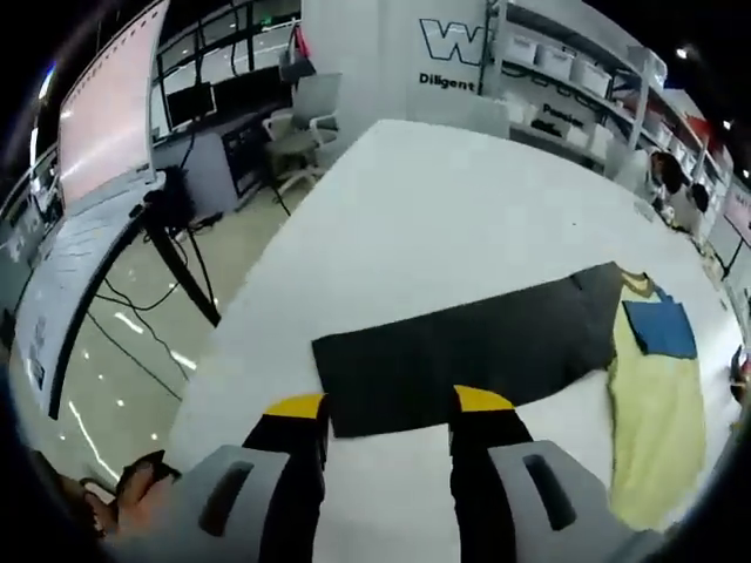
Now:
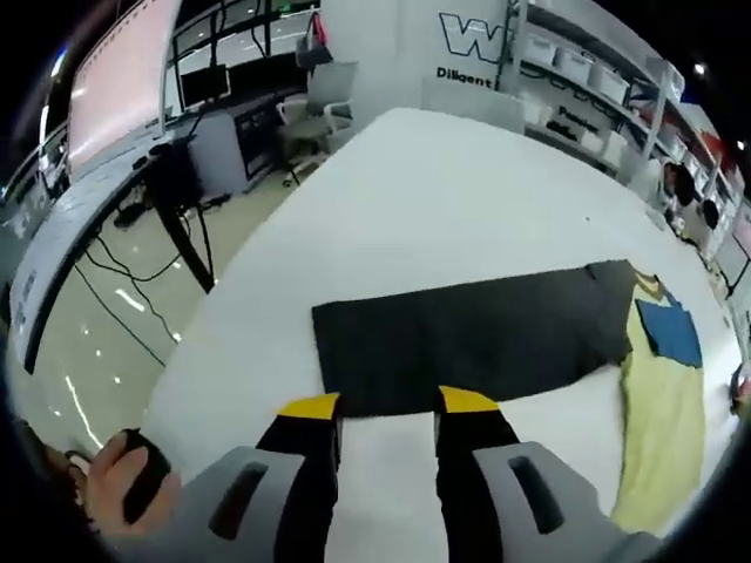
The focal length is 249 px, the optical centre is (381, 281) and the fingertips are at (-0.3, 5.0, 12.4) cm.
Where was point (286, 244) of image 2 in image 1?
[284, 278]
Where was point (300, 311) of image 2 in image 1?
[302, 343]
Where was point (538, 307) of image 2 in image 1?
[526, 322]
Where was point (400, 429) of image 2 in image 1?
[397, 445]
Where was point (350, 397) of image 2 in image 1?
[350, 419]
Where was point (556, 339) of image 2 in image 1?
[544, 351]
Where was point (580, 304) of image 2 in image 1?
[567, 314]
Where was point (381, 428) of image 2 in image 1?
[380, 446]
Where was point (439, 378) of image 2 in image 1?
[432, 396]
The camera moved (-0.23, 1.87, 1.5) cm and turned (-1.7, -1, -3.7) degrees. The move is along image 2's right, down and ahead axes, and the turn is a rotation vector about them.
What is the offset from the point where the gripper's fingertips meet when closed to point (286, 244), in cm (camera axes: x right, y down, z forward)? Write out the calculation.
In image 1: (284, 278)
Lens distortion: small
Without the rotation = (284, 278) rotated by (1.7, 1, 3.7) degrees = (289, 265)
Disparity in y = 265 - 244 = 21 px
Pixels from centre = 265 - 281 = -16 px
Depth = (focal length * move down - pixels from centre * move ahead) / disparity = (249 * 1.87 - (-16) * 1.5) / 21 = (465.63 - (-24)) / 21 = 489.63 / 21 = 23.3 cm
Right of the camera: about -9.4 cm
Down from the camera: about -3.7 cm
Offset = (right, down, depth) - fingertips = (-9.4, -3.7, 23.3) - (-0.3, 5.0, 12.4) = (-9.1, -8.7, 10.9) cm
If I closed now, would that point be between the fingertips? no
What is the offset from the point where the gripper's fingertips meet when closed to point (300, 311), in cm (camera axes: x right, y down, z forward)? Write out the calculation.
In image 1: (302, 343)
Lens distortion: too large to triangulate
Depth by eye: about 18.9 cm
Right of the camera: about -6.4 cm
Down from the camera: about 2.4 cm
Offset = (right, down, depth) - fingertips = (-6.4, 2.4, 18.9) - (-0.3, 5.0, 12.4) = (-6.1, -2.6, 6.5) cm
If I closed now, would that point be between the fingertips? no
